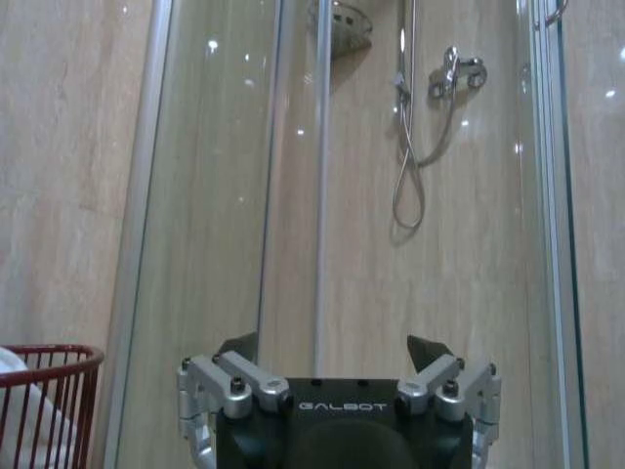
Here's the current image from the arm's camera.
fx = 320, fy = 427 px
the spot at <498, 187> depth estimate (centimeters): 115.3
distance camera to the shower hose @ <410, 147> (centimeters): 131.8
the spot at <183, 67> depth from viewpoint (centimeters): 81.4
